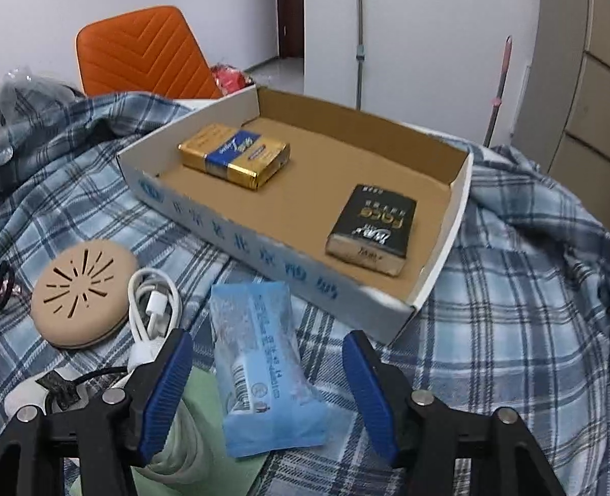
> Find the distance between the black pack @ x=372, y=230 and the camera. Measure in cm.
Looks like 19.1 centimeters.
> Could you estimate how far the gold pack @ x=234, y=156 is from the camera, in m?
Close to 0.250 meters.
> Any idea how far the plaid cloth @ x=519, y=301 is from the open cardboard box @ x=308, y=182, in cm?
Estimated: 19.3 centimeters.
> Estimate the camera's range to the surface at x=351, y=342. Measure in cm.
10.9 centimeters.
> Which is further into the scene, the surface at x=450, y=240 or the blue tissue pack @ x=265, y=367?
That would be the surface at x=450, y=240.
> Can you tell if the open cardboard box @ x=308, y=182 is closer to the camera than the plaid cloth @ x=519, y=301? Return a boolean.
false
